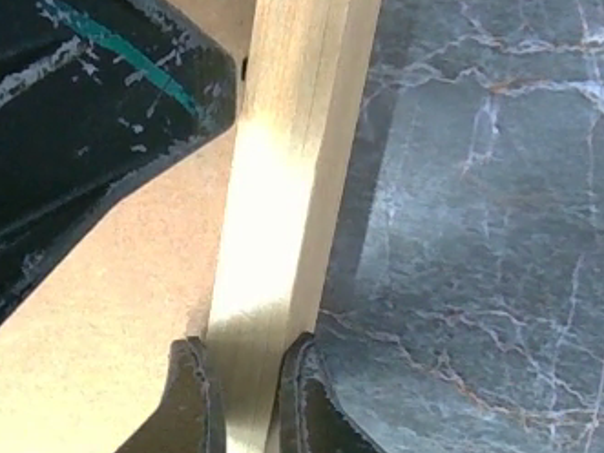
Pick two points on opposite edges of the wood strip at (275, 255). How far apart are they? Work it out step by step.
Real span ≈ 1.9 cm
Edge pixels: (221, 244), (325, 265)
Span in pixels = √((325 − 221)² + (265 − 244)²) = 106 px
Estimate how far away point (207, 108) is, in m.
0.119
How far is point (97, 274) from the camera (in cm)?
16.3
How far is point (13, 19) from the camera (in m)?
0.086
